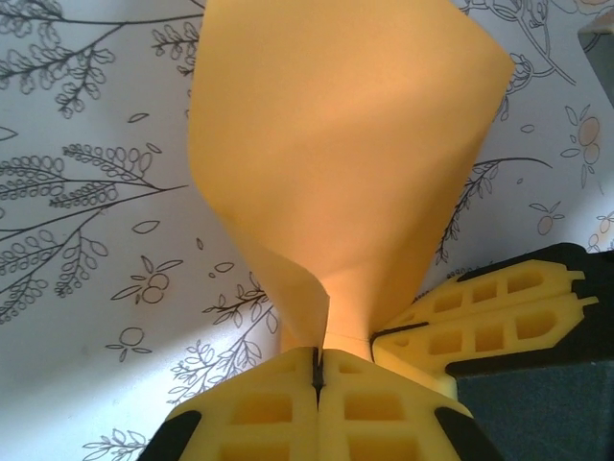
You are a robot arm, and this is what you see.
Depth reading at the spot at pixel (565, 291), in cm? 9.7cm
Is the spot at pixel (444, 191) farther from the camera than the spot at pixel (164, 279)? yes
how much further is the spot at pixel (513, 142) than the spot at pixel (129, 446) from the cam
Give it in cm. 3.2cm
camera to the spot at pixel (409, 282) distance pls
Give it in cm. 13.2cm
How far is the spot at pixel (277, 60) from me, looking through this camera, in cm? 9.9cm
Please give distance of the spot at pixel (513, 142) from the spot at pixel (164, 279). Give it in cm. 13.1cm
